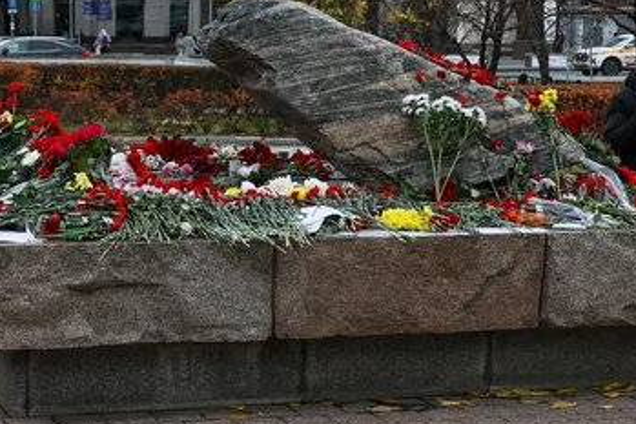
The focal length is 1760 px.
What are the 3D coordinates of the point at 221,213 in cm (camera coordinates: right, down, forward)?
(-45, 1, 823)

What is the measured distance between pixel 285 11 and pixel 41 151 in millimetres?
1524

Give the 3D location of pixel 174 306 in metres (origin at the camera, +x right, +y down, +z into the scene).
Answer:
(-0.65, 0.43, 7.94)

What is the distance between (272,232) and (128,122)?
19.8 metres

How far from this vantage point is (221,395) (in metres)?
8.40

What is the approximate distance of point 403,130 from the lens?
9279mm

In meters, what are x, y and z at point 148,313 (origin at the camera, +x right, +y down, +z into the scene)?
(-0.76, 0.46, 7.91)

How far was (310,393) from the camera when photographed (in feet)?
28.1

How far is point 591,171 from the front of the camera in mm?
9632

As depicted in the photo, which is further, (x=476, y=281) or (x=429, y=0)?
(x=429, y=0)

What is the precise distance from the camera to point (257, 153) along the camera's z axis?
10292 millimetres

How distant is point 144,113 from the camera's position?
91.4ft

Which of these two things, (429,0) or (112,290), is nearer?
(112,290)

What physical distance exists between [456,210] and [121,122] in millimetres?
19115

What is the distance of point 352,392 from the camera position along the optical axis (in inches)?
340

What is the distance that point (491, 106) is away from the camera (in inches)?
377

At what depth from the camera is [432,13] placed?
105ft

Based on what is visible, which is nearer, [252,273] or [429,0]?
[252,273]

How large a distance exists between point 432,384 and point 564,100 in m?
14.1

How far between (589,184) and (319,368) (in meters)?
1.97

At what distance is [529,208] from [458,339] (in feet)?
2.51
